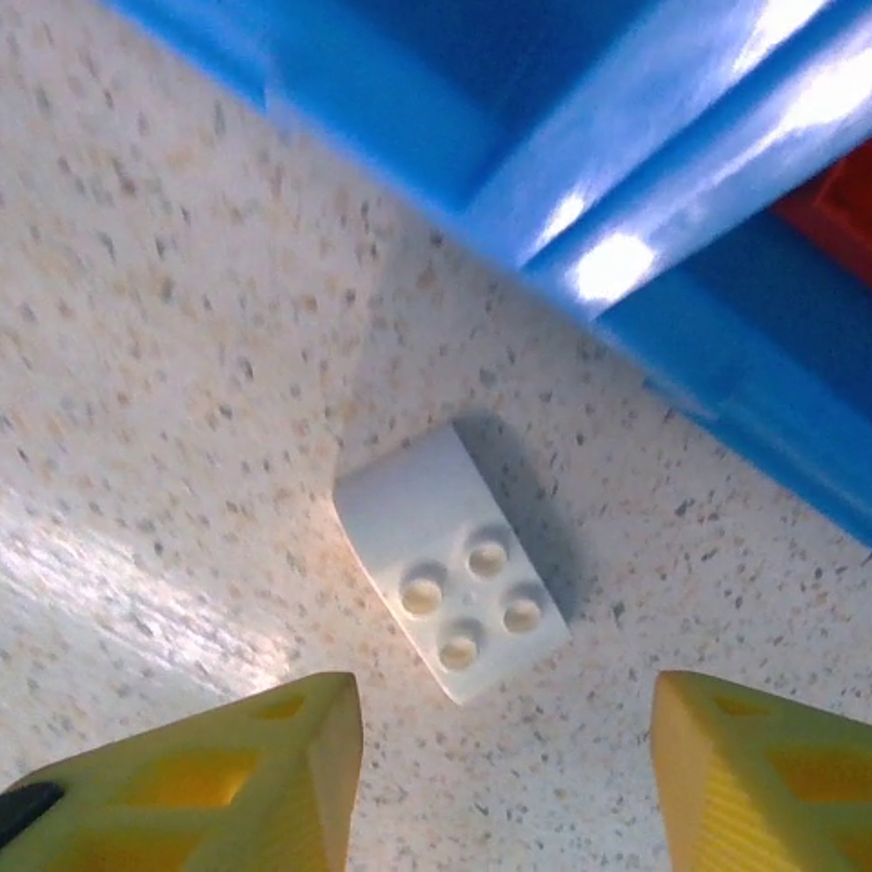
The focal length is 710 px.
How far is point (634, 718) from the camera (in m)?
0.197
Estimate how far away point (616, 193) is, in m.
0.088
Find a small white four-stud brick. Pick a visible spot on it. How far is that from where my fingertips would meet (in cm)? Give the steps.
Where the fingertips would meet: at (505, 707), depth ≈ 9.3 cm
Small white four-stud brick: at (456, 591), depth ≈ 15.4 cm
Forward = object depth − fingertip depth = 15.4 − 9.3 = 6.1 cm
Right of the fingertips ≈ -1.0 cm
Down from the fingertips ≈ -0.3 cm
Straight-line distance = √(forward² + right² + down²) = √(6.1² + (-1.0)² + (-0.3)²) = 6.2 cm
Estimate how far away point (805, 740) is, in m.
0.070
